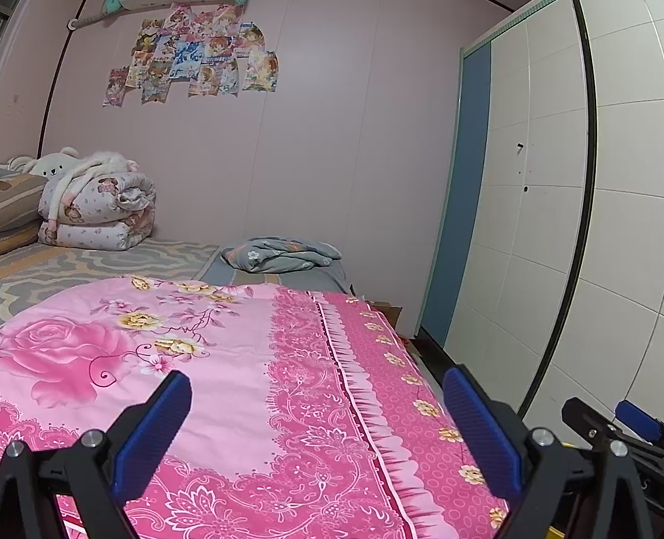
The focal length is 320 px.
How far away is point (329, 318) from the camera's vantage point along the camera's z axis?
0.813 meters

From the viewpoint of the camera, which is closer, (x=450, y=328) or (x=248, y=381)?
(x=248, y=381)

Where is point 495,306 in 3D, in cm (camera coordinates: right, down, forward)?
(75.5, 16.3, 131.0)

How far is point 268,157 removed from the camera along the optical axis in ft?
5.836

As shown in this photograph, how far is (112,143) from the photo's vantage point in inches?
63.66

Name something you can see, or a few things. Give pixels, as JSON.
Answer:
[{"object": "pink floral cover", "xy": [194, 374]}]

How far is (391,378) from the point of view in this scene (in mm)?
558

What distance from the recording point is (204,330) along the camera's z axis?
0.631 metres

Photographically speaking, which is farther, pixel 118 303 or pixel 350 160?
pixel 350 160

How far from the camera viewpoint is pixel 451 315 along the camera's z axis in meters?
1.700

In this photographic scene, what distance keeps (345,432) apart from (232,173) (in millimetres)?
1714

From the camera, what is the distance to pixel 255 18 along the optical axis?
5.042 feet

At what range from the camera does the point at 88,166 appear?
1.240 m

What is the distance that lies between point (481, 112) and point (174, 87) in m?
1.877

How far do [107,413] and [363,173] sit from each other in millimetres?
1798

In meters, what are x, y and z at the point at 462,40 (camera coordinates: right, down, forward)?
(0.958, -1.662, 1.693)

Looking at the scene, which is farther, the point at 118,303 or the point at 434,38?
the point at 434,38

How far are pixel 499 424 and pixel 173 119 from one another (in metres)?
2.132
